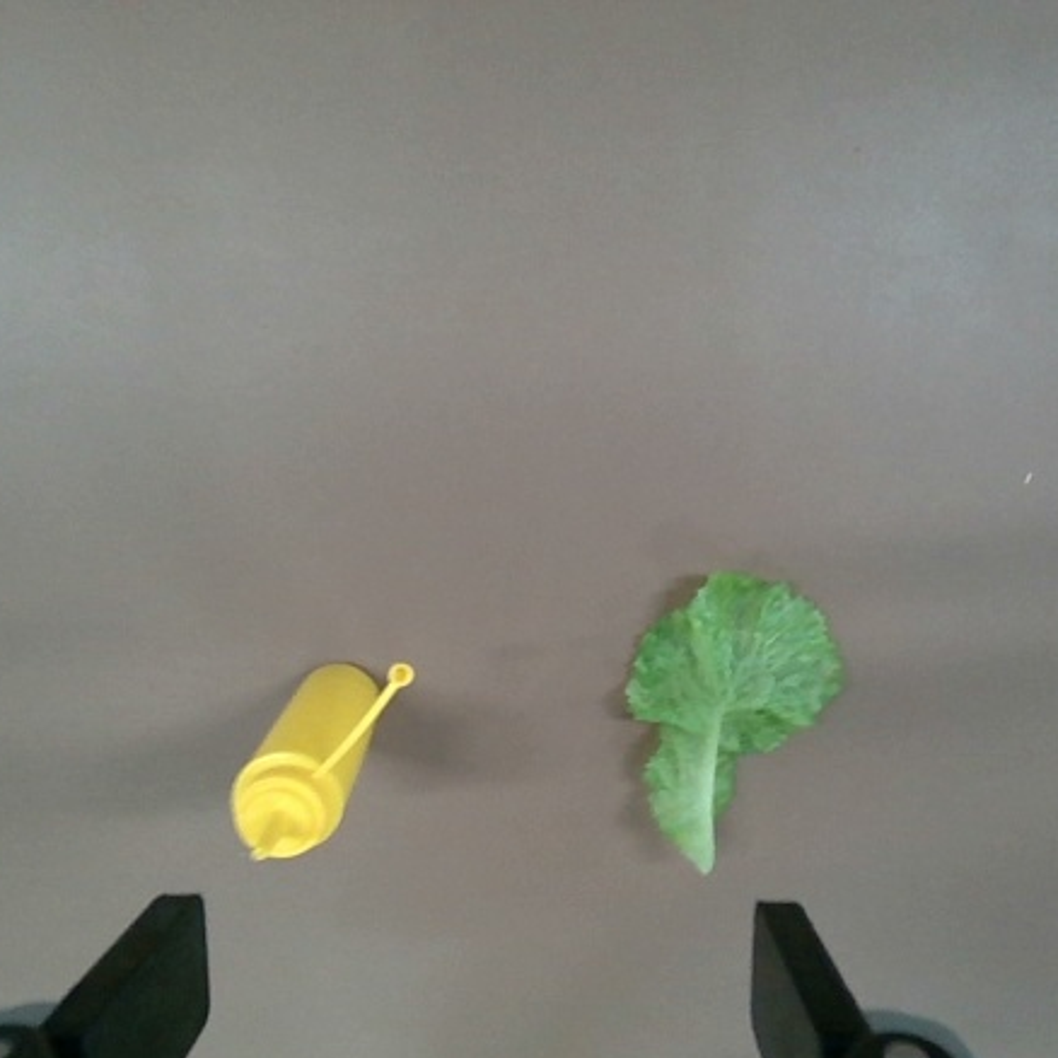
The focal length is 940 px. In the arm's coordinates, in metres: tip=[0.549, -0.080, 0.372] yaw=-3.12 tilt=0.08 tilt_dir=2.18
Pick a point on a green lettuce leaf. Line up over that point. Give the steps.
Green lettuce leaf: at (740, 670)
Going straight down, the gripper lands at: (493, 568)
Error right in the image ≈ 0.139 m
Error up in the image ≈ -0.059 m
Image right, in the arm's axes = (cos(yaw), sin(yaw)) = (cos(-3.12), sin(-3.12)) = (-1.000, -0.022)
Image up, in the arm's axes = (-sin(yaw), cos(yaw)) = (0.022, -1.000)
Move = error right · image right + error up · image up = 0.139 · (-1.000, -0.022) + (-0.059) · (0.022, -1.000) = (-0.140, 0.056) m
Target = tip + move = (0.549, -0.080) + (-0.140, 0.056) = (0.409, -0.024) m
Length of the move = √((-0.140)² + 0.056²) = 0.151 m
Already lined up (within 0.02 m)? 0.151 ≥ 0.02, so no
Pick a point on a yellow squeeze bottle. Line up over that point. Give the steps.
Yellow squeeze bottle: at (293, 786)
Going straight down, the gripper lands at: (493, 568)
Error right in the image ≈ -0.086 m
Error up in the image ≈ -0.068 m
Image right, in the arm's axes = (cos(yaw), sin(yaw)) = (cos(-3.12), sin(-3.12)) = (-1.000, -0.022)
Image up, in the arm's axes = (-sin(yaw), cos(yaw)) = (0.022, -1.000)
Move = error right · image right + error up · image up = -0.086 · (-1.000, -0.022) + (-0.068) · (0.022, -1.000) = (0.085, 0.070) m
Target = tip + move = (0.549, -0.080) + (0.085, 0.070) = (0.634, -0.010) m
Length of the move = √(0.085² + 0.070²) = 0.110 m
Already lined up (within 0.02 m)? 0.110 ≥ 0.02, so no
